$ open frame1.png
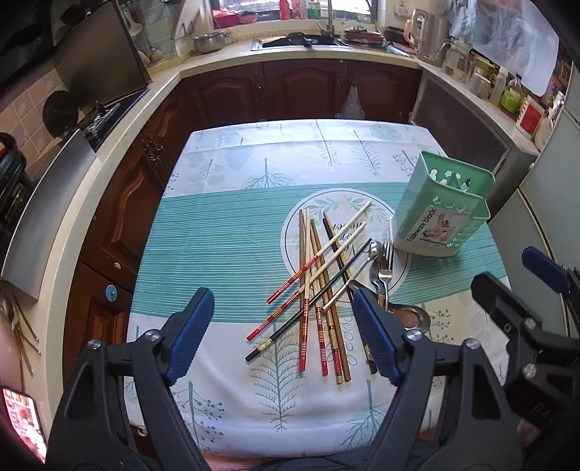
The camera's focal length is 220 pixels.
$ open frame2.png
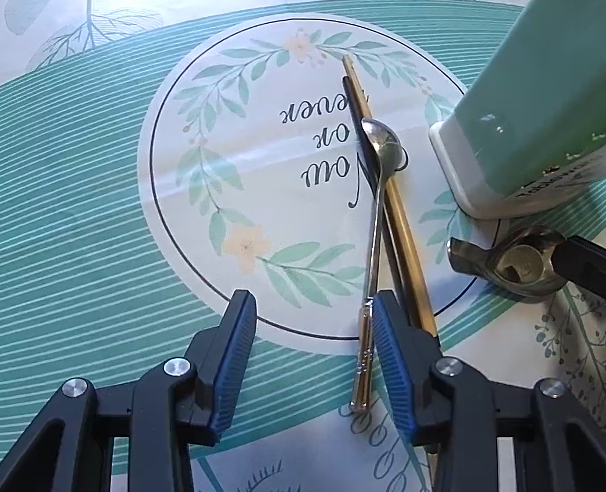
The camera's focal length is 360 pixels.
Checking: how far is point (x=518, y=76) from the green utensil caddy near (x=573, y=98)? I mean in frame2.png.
2.9 cm.
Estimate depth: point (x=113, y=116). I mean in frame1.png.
48.5 cm.
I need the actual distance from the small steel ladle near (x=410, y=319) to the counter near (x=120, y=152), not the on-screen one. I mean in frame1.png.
63.4 cm.
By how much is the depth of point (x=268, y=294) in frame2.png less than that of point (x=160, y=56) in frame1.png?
55.0 cm.
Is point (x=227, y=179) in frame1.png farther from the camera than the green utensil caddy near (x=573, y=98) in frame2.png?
Yes.
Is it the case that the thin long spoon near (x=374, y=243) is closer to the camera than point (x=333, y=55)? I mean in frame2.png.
Yes.
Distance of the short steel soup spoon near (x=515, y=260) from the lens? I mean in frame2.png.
16.6 cm.
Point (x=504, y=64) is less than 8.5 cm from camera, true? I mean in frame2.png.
No.
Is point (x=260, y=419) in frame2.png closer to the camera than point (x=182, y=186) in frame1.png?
Yes.
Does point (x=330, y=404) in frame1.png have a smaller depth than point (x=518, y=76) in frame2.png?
No.
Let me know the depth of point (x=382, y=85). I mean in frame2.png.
18.9 cm.
